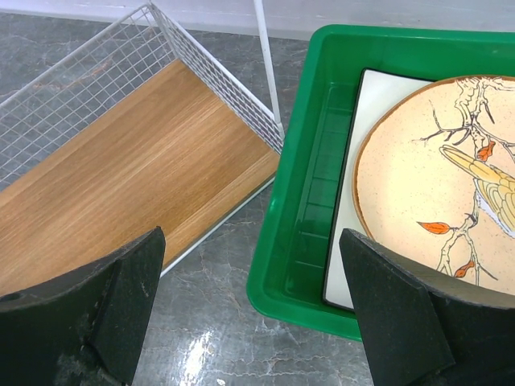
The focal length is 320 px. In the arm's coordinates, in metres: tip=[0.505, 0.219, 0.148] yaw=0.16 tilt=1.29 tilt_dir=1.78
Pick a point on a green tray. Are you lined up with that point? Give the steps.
Green tray: at (298, 241)
Going straight down, the gripper lands at: (270, 266)
Gap right in the picture ≈ 0.017 m
Gap up in the picture ≈ 0.031 m
Picture right, in the arm's axes = (cos(yaw), sin(yaw)) = (cos(0.16), sin(0.16)) = (0.987, 0.159)
Picture up, in the arm's axes = (-sin(yaw), cos(yaw)) = (-0.159, 0.987)
Move = gap right * picture right + gap up * picture up = 0.017 * (0.987, 0.159) + 0.031 * (-0.159, 0.987) = (0.012, 0.033) m
New position = tip + move = (0.505, 0.219) + (0.012, 0.033) = (0.517, 0.252) m
Distance to move = sqrt(0.012^2 + 0.033^2) = 0.035 m
Lined up (within 0.02 m)? 0.035 >= 0.02, so no
